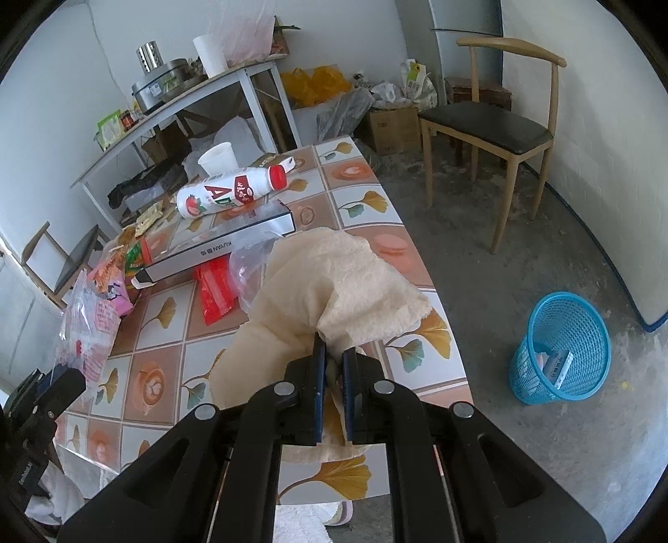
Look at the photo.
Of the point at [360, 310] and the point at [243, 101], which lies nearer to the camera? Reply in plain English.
Between the point at [360, 310] and the point at [243, 101], the one closer to the camera is the point at [360, 310].
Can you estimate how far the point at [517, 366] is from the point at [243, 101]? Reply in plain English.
The straight-line distance between the point at [243, 101] and the point at [517, 366] is 202.3 cm.
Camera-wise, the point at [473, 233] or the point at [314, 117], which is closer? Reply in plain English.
Between the point at [473, 233] and the point at [314, 117], the one more in the foreground is the point at [473, 233].
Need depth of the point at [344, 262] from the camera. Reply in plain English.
The point at [344, 262] sits 12.0 cm from the camera.
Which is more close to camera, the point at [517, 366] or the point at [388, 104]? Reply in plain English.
In this photo, of the point at [517, 366] and the point at [388, 104], the one closer to the camera is the point at [517, 366].
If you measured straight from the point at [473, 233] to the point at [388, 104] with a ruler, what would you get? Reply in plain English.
The actual distance between the point at [473, 233] and the point at [388, 104] is close to 85.8 cm.
